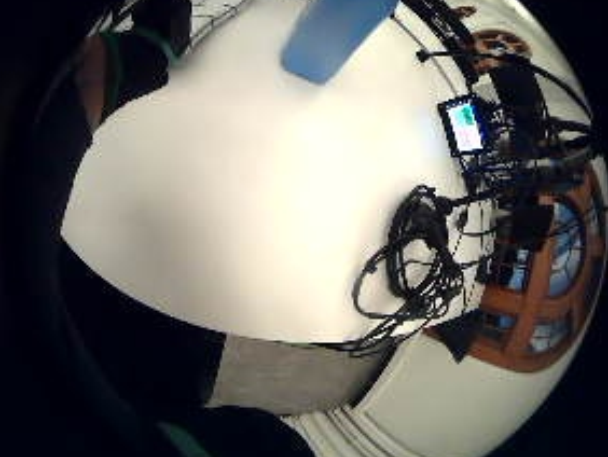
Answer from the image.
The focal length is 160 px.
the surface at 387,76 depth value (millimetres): 179
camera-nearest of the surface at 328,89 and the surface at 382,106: surface at 328,89
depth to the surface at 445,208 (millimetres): 215
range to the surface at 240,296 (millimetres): 137
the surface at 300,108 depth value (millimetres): 138
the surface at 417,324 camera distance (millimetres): 239
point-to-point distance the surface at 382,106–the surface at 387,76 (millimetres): 86
